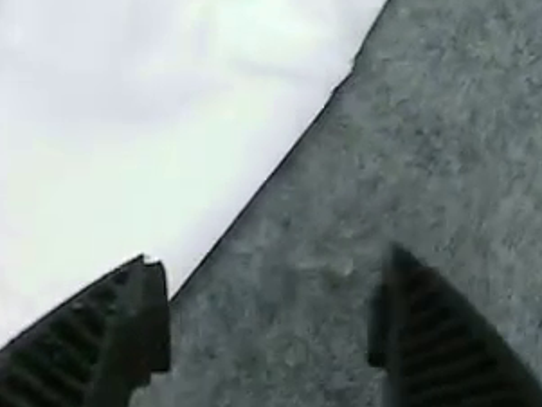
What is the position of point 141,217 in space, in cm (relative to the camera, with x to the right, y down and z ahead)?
(-3.2, 0.3, 20.1)

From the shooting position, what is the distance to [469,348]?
108 millimetres

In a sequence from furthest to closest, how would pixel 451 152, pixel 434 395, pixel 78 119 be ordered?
pixel 451 152, pixel 78 119, pixel 434 395

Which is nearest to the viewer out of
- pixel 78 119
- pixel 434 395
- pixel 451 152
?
pixel 434 395

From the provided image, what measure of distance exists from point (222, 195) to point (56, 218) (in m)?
0.043

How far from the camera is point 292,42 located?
8.68 inches

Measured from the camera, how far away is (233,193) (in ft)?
0.697

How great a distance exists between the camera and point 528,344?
25.6cm

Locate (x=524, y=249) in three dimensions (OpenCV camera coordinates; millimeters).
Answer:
(77, 14, 256)

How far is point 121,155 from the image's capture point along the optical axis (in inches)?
7.84

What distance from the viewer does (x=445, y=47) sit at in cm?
24.2

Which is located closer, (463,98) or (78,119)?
(78,119)

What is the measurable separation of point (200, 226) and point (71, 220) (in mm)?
33

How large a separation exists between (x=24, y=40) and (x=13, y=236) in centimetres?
4.6

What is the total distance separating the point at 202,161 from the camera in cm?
20.9

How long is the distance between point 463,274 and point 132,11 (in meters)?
0.122

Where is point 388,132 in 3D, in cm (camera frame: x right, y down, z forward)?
(3.3, -2.0, 23.4)

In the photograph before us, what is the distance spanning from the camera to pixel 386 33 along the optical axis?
0.767 ft

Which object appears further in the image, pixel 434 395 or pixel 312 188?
pixel 312 188

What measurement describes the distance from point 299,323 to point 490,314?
0.208 ft

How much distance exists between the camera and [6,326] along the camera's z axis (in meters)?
0.187
